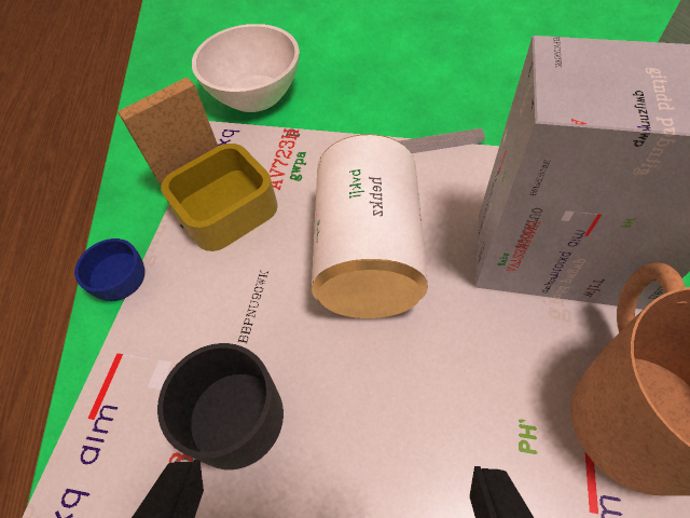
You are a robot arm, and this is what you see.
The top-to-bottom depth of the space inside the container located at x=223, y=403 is 4 cm.
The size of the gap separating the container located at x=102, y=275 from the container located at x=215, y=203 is 4 cm.
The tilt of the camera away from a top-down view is 32 degrees.
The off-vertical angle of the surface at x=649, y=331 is 3 degrees.
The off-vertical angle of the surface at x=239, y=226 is 0 degrees.
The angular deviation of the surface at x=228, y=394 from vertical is 90 degrees.
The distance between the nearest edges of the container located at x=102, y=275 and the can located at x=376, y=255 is 13 cm.
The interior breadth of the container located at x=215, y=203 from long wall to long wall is 5 cm.
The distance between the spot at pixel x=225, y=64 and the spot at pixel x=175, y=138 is 14 cm.
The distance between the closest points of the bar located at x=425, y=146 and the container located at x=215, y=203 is 11 cm.
